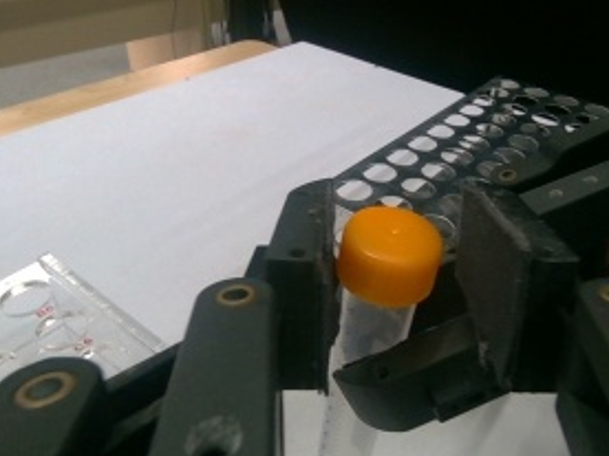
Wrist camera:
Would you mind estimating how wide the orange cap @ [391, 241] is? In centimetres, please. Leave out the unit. 2.0
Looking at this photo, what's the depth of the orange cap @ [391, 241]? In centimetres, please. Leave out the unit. 9.9
